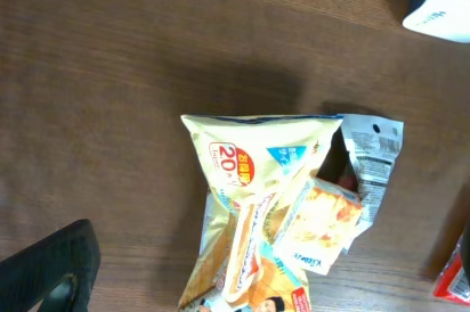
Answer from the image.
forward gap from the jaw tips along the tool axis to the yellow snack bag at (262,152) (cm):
17
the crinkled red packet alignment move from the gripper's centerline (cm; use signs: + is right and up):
18, -26
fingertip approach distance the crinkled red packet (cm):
19
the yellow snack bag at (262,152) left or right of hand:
left
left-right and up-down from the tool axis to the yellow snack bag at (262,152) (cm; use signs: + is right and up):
-2, -8
